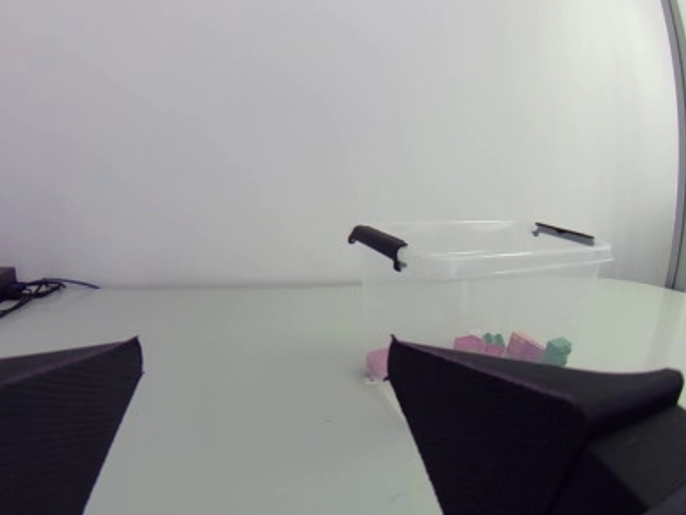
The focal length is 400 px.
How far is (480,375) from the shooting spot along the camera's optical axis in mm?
71

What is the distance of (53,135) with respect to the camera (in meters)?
0.622

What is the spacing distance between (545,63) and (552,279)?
0.753 meters

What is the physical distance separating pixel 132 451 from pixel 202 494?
86mm

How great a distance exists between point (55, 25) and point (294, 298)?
77.3cm

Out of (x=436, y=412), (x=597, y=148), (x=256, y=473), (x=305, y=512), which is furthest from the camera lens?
(x=597, y=148)

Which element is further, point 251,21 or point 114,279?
point 114,279

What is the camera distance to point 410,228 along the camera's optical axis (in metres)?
0.489

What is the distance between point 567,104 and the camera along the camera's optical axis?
0.872 metres

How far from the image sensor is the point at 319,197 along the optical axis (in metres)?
0.783

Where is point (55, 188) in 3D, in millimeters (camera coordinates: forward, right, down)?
(649, -584, -143)

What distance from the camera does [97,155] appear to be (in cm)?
65.7

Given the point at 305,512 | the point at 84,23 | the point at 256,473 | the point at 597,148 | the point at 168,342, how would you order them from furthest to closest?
the point at 597,148 → the point at 84,23 → the point at 168,342 → the point at 256,473 → the point at 305,512

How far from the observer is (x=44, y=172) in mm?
634

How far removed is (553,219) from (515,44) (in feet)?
1.452

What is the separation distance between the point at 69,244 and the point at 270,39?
1.953ft

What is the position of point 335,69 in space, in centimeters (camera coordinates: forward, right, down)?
(72.8, -0.4, -37.2)

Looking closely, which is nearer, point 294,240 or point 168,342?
point 168,342

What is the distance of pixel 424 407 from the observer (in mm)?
91

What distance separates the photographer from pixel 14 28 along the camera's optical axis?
0.533m

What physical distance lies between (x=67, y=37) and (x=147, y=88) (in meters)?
0.232

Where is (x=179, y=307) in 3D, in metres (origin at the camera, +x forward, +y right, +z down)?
(0.651, -0.285, 0.090)
